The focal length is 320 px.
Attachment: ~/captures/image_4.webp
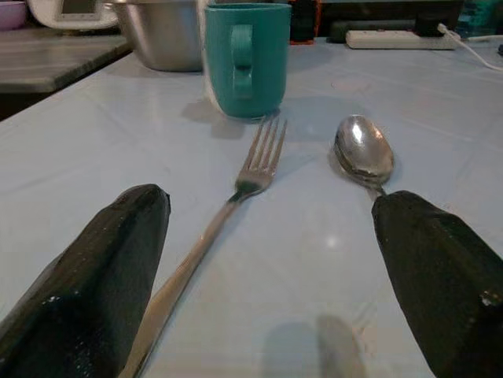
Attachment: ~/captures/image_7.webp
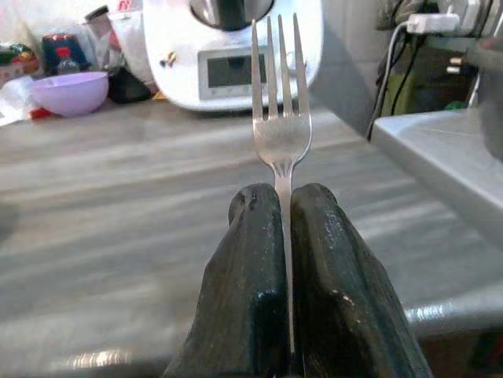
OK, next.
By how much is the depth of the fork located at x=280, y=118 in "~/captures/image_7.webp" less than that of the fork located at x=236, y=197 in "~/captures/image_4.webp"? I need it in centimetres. 6.9 cm
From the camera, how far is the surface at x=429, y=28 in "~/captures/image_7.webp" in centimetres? About 51.7 cm
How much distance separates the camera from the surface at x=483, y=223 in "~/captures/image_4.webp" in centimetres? About 17.4 cm
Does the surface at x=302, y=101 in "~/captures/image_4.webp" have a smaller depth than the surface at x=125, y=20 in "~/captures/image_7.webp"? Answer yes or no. Yes
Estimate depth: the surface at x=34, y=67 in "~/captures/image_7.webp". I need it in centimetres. About 63.9 cm
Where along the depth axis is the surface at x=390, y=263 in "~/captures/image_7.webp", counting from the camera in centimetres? About 19.5 cm
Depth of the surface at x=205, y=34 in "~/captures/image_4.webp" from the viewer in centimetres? About 26.2 cm
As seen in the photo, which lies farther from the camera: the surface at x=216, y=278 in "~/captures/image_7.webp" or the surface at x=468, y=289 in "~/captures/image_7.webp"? The surface at x=468, y=289 in "~/captures/image_7.webp"
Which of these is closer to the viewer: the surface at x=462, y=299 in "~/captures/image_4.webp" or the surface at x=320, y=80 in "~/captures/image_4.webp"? The surface at x=462, y=299 in "~/captures/image_4.webp"
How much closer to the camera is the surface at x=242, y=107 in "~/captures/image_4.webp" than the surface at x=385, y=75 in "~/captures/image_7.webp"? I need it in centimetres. 39.7 cm
